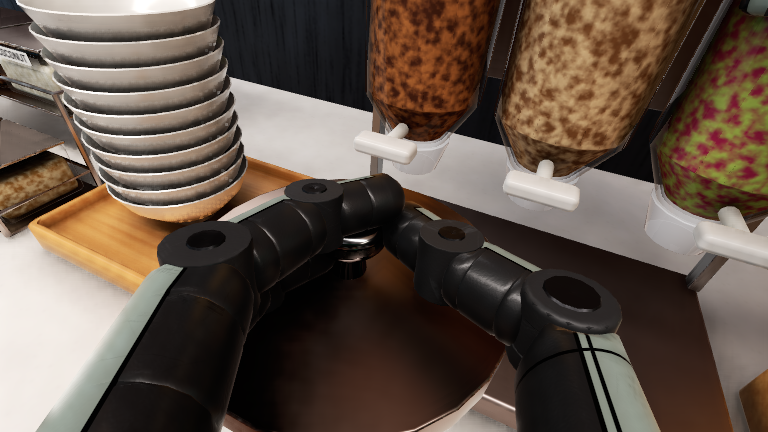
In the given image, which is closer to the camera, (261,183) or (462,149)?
(261,183)

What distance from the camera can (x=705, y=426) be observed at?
312 mm

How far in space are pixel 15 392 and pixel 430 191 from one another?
522 millimetres

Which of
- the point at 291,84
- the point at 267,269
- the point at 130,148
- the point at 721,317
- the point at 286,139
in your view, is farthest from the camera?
the point at 291,84

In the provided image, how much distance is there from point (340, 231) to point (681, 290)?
48.6cm

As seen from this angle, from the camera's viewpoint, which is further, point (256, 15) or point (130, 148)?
point (256, 15)

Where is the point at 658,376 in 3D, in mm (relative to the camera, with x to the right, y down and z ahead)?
(251, 147, 345)

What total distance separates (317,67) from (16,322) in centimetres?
204.2

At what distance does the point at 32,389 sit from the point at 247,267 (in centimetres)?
40.5

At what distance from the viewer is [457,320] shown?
123mm

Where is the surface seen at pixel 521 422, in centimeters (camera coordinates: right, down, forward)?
(2.4, 3.5, 6.5)

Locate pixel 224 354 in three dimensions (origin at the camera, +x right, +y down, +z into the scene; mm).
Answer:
(-24, 21, 57)

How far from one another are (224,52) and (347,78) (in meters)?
0.893

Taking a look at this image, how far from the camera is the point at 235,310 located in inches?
2.54

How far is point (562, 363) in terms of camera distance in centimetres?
6.6

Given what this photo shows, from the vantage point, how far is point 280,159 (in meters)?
0.655

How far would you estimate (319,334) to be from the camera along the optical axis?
11.5cm

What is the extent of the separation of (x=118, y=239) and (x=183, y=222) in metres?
0.072

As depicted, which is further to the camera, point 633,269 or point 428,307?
point 633,269

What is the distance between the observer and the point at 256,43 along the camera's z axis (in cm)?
226.3

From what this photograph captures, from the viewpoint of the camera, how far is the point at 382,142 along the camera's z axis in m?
0.302

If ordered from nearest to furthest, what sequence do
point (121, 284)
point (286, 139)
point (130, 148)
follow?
point (130, 148) < point (121, 284) < point (286, 139)

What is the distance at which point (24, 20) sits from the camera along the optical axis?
1.781ft
